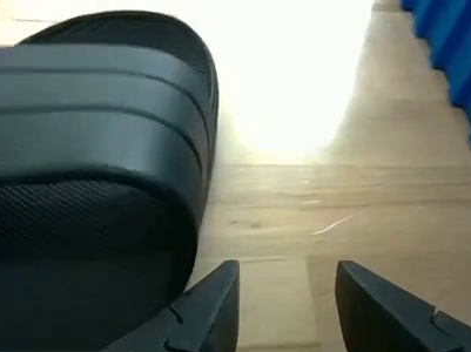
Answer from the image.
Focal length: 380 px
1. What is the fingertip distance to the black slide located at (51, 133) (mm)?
Approximately 76 mm.
